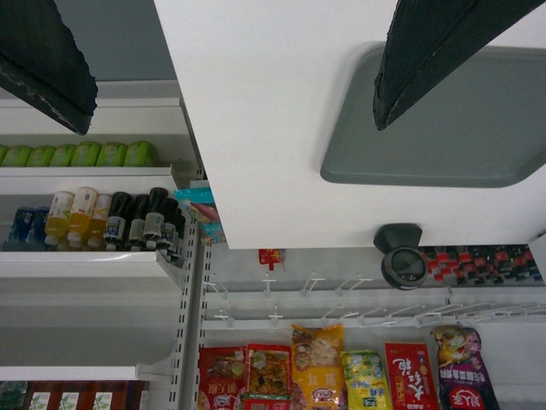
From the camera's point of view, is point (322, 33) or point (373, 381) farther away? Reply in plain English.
Point (373, 381) is deeper.
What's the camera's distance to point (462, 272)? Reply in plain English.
About 120.1 centimeters.
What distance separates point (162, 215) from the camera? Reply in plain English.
Roughly 113.1 centimeters.
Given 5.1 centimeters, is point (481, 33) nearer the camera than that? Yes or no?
no
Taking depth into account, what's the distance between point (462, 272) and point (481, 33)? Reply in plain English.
That's roughly 134.0 centimeters.
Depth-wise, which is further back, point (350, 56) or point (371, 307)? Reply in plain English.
Point (371, 307) is deeper.
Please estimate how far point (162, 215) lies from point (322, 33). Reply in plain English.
It comes to 90.9 centimeters.
